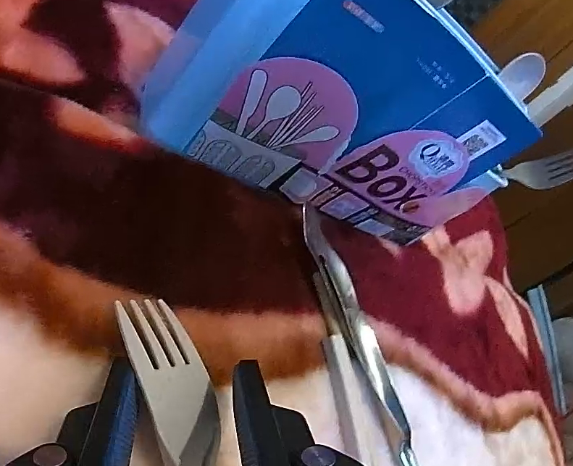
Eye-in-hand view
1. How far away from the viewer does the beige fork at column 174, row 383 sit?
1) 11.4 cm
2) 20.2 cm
1
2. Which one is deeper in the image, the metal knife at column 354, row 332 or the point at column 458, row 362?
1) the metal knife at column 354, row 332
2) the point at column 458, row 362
2
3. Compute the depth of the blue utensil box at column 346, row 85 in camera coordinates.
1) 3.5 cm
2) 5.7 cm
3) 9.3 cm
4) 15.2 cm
4
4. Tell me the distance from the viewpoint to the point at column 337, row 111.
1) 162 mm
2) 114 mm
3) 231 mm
1
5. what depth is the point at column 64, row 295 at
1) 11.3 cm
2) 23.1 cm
1
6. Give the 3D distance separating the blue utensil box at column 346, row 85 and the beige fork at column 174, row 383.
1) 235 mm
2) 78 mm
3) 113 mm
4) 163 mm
3
